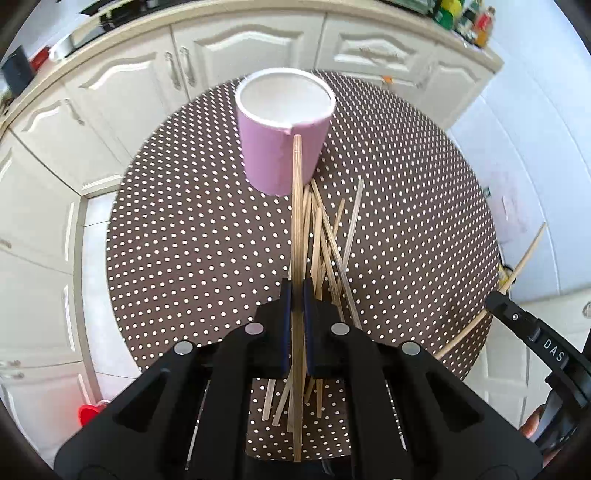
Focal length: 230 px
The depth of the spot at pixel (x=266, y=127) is 7.2 in.
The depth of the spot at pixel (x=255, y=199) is 10.7 in.
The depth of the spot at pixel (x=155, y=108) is 22.6 in.
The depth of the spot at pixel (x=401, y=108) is 14.2 in.
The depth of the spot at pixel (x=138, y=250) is 9.2 in.
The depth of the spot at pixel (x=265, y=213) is 10.5 in.
